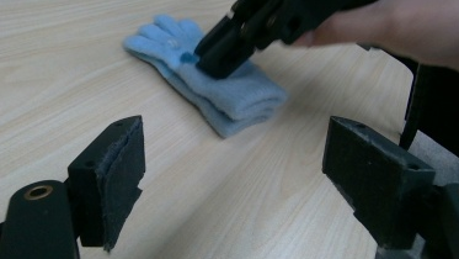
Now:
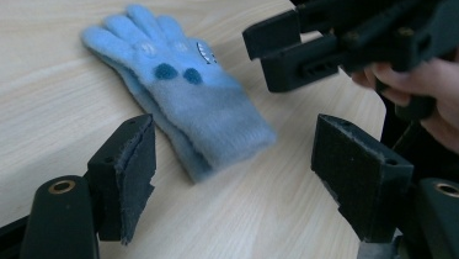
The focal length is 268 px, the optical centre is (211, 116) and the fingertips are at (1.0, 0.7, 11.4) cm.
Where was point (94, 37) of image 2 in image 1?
[132, 41]
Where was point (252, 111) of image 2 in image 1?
[261, 76]
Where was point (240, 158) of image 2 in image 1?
[257, 113]
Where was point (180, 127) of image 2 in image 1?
[203, 95]
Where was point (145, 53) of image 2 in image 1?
[171, 46]
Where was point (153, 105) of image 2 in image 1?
[181, 83]
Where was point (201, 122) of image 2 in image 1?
[218, 87]
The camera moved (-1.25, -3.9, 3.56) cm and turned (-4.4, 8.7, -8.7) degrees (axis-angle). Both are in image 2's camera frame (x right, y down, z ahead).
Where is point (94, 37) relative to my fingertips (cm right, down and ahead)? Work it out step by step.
In image 1: (132, 41)
Lens distortion: small
Without the rotation = (132, 41) rotated by (4.4, -8.7, 8.7) degrees = (98, -2)
Parallax in y = -2 - 37 = -39 px
Pixels from centre = -2 - 116 = -118 px
Depth = (focal length · move down - pixels from centre · move ahead) / parallax = (268 · (-3.9) - (-118) · 3.56) / (-39) = (-1045.2 - (-420.08)) / (-39) = -625.12 / (-39) = 16.0 cm
Right of the camera = (x - centre x) · depth / focal length = (94 - 211) · 16.0 / 268 = -7.0 cm
Down from the camera = (y - centre y) · depth / focal length = (37 - 116) · 16.0 / 268 = -4.7 cm
From the fingertips = (right, down, depth) - fingertips = (-7.0, -4.7, 16.0) - (1.0, 0.7, 11.4) = (-8.0, -5.4, 4.6) cm
Between the fingers? no
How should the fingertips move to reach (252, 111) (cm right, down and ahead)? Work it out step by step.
In image 1: (261, 76)
Lens distortion: small
Without the rotation = (261, 76) rotated by (4.4, -8.7, 8.7) degrees = (227, 61)
Parallax in y = 61 - 111 = -50 px
Pixels from centre = 61 - 116 = -55 px
Depth = (focal length · move down - pixels from centre · move ahead) / parallax = (268 · (-3.9) - (-55) · 3.56) / (-50) = (-1045.2 - (-195.8)) / (-50) = -849.4 / (-50) = 17.0 cm
Right of the camera = (x - centre x) · depth / focal length = (252 - 211) · 17.0 / 268 = 2.6 cm
Down from the camera = (y - centre y) · depth / focal length = (111 - 116) · 17.0 / 268 = -0.3 cm
From the fingertips = (right, down, depth) - fingertips = (2.6, -0.3, 17.0) - (1.0, 0.7, 11.4) = (1.6, -1.0, 5.6) cm
Between the fingers? no
